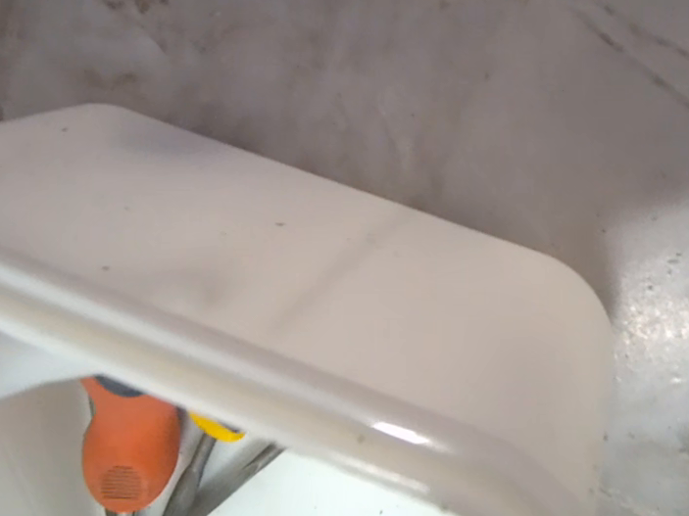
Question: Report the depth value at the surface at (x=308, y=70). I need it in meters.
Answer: 0.149m.

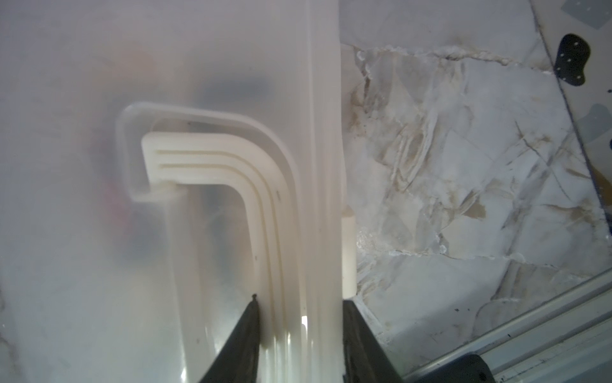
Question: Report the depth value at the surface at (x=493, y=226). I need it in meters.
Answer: 0.212m.

